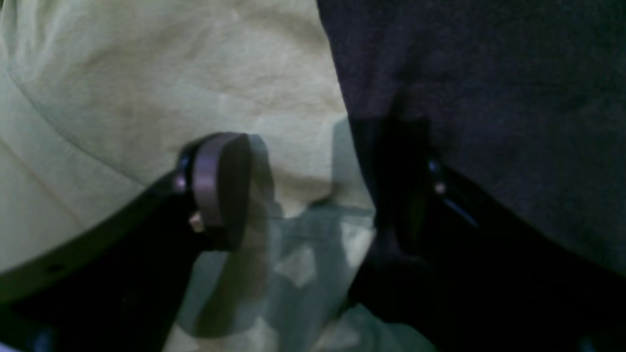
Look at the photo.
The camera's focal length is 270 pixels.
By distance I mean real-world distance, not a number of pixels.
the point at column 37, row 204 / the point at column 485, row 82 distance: 0.217 m.
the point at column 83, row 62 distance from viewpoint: 0.111 m.
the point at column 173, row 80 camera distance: 0.111 m.
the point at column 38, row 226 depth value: 0.147 m.
